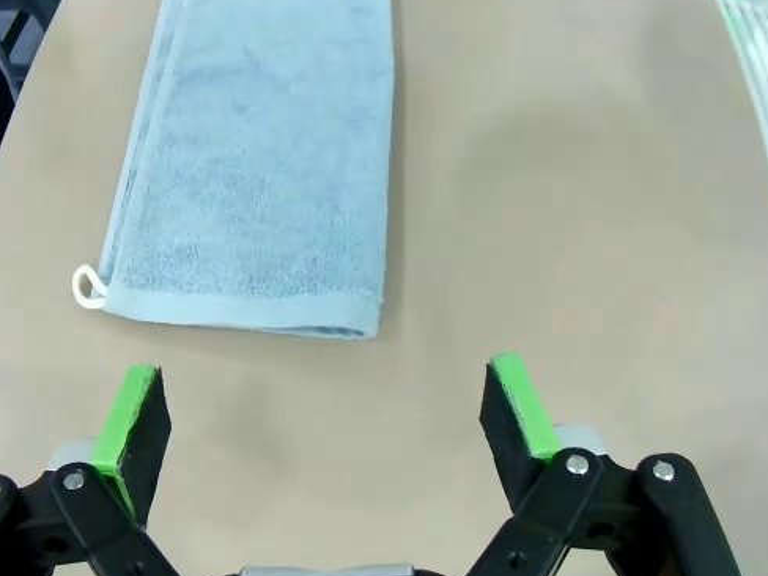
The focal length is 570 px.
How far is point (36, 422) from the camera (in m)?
0.299
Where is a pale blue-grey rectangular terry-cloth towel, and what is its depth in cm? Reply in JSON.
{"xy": [247, 224], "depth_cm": 34.3}
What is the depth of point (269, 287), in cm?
32.5
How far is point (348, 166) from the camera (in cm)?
35.6
